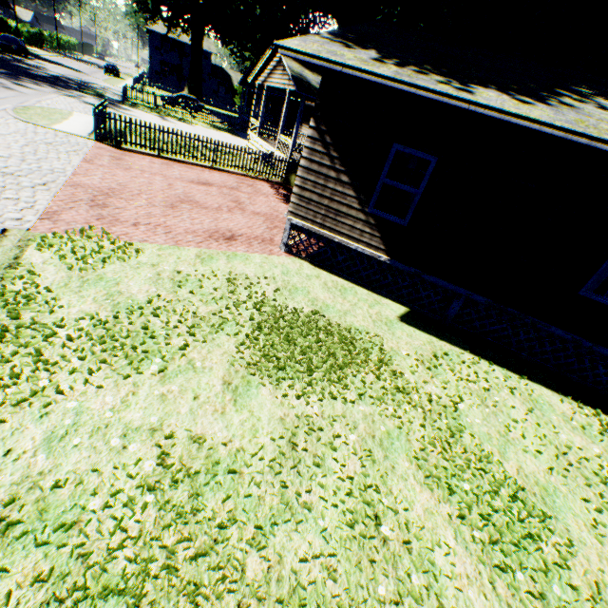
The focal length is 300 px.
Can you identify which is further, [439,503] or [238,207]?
[238,207]

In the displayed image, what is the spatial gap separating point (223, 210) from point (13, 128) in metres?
8.92

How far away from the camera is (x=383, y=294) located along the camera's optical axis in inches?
333

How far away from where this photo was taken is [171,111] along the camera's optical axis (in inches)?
1207

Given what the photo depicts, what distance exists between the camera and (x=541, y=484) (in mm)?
4527

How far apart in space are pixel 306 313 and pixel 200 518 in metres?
4.18

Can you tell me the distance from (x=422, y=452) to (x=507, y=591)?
155 cm

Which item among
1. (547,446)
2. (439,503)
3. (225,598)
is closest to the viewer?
(225,598)

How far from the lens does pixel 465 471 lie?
168 inches

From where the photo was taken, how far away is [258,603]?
2605 millimetres

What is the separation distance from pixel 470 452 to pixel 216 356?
420cm

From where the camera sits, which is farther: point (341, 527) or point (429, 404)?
point (429, 404)

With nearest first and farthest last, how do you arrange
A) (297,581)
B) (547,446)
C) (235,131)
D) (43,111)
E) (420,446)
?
(297,581)
(420,446)
(547,446)
(43,111)
(235,131)

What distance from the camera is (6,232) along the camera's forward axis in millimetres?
5852

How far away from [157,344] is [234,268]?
3.14 m

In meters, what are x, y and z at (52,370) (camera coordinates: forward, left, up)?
(3.77, 3.12, -0.82)

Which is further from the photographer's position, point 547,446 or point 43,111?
point 43,111

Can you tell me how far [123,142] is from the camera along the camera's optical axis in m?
14.7

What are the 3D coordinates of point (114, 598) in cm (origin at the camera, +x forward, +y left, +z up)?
(239, 149, -231)

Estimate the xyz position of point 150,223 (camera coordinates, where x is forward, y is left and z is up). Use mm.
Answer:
(8133, 4105, 2148)

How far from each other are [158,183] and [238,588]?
11.8 m

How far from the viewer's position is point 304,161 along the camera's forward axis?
25.5 feet

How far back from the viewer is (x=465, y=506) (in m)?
3.86
